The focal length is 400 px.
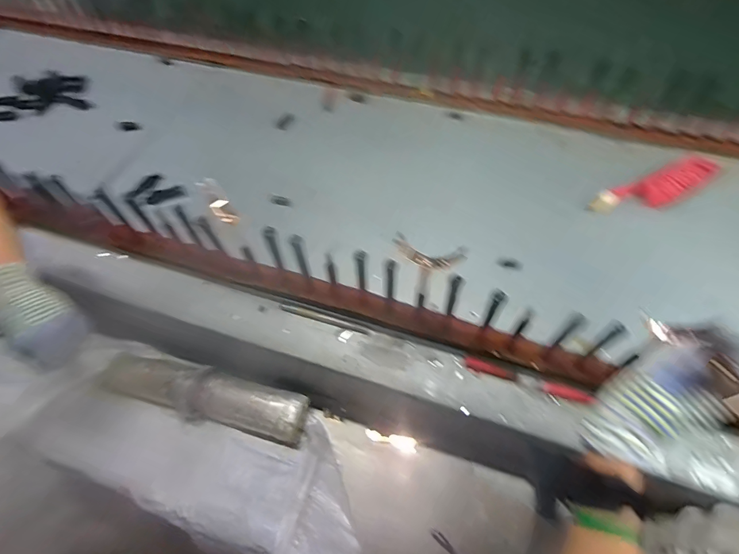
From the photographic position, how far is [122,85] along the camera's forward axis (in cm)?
109.7

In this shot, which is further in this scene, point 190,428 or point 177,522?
point 190,428

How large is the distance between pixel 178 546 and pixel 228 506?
72.9 cm

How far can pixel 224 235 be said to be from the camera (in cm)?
68.4

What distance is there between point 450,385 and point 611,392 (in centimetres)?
29.7

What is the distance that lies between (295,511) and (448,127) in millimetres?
960

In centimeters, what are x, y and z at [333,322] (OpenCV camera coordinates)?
(-6.3, 8.1, 71.4)

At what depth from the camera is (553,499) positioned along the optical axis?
401 mm

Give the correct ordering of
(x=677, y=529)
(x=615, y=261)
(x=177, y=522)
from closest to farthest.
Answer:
(x=677, y=529), (x=177, y=522), (x=615, y=261)

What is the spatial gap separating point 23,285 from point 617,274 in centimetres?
119.7

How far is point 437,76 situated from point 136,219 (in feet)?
2.639

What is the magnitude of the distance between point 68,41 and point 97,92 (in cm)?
28.1

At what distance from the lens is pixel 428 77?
1068mm

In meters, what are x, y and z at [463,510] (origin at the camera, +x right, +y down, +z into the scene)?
(0.167, 0.414, 0.719)

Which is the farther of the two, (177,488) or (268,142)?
(268,142)

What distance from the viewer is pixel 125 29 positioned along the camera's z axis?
1356 millimetres

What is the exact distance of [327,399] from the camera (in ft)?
2.623

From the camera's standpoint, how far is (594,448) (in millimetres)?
392

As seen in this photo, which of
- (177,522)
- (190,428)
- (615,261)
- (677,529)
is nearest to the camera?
(677,529)

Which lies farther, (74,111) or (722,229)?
(74,111)

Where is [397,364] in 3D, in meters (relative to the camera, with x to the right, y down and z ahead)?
(0.047, 0.147, 0.683)

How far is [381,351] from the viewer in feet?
2.277

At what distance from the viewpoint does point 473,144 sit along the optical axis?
1.111m
